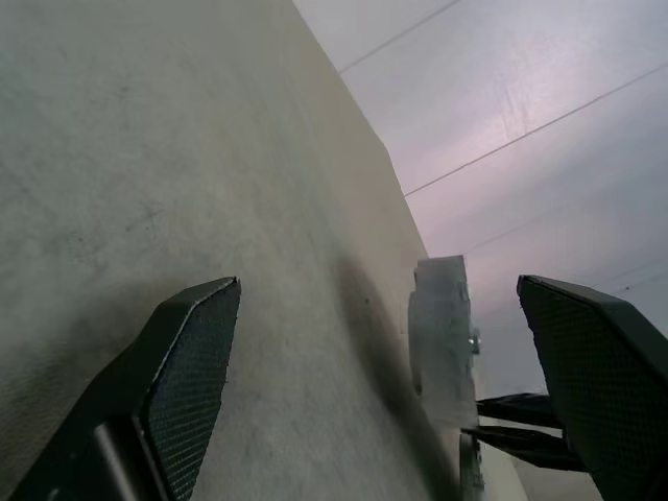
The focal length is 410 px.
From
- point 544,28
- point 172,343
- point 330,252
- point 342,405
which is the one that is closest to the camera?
point 172,343

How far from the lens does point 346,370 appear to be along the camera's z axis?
0.193m

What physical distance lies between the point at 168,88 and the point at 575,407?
0.522ft

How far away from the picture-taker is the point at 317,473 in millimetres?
136

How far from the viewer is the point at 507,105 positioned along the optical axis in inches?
33.08

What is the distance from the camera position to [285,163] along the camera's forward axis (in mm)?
236

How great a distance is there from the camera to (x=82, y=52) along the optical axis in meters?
0.117

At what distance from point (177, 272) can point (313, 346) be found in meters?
0.074

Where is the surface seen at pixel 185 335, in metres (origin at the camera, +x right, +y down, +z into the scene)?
(-0.025, 0.014, 0.070)

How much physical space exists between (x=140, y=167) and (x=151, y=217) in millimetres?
16

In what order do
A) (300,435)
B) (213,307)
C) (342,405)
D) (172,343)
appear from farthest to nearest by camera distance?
(342,405)
(300,435)
(213,307)
(172,343)

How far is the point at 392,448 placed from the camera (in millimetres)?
209

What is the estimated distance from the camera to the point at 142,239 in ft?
0.356

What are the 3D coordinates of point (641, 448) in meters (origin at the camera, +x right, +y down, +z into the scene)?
(0.048, 0.031, 0.064)

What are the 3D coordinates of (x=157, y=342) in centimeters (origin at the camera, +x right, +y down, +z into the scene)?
(-2.9, 1.5, 6.7)

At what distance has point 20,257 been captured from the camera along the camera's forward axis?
0.079m

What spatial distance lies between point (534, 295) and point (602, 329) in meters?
0.026

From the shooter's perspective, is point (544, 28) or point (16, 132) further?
point (544, 28)

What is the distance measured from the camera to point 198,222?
135mm

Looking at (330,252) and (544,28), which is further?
(544,28)

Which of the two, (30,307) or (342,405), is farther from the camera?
(342,405)

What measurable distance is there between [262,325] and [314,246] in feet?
0.277

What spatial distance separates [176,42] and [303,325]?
13.2 centimetres
